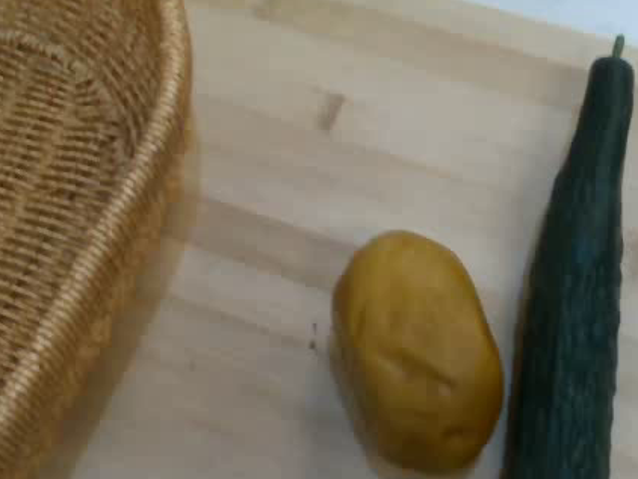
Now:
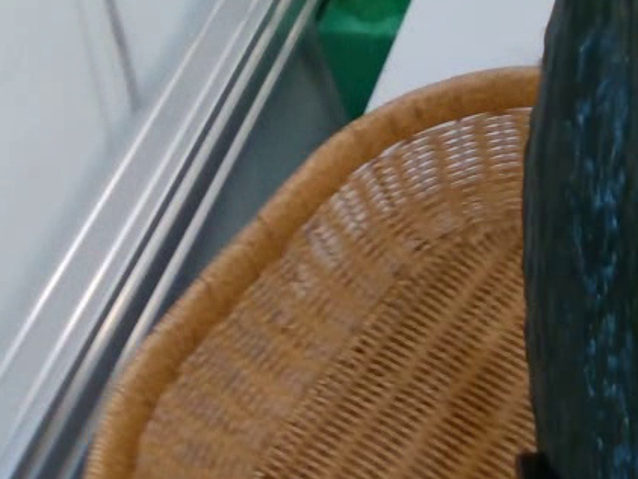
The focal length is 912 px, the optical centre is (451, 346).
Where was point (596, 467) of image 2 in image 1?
out of view
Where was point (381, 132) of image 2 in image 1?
out of view
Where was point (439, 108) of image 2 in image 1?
out of view
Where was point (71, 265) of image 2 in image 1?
out of view
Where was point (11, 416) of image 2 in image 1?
out of view
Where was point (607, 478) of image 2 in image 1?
out of view
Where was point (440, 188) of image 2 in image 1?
out of view
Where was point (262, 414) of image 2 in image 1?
out of view
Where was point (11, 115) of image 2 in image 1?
out of view
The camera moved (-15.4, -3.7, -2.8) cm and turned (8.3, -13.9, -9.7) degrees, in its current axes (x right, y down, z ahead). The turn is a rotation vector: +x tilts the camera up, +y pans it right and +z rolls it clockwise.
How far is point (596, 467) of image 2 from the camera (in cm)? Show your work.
In image 1: out of view, so can't triangulate
Depth ≈ 16.0 cm
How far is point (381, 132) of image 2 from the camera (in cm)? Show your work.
In image 1: out of view, so can't triangulate
Depth ≈ 49.5 cm
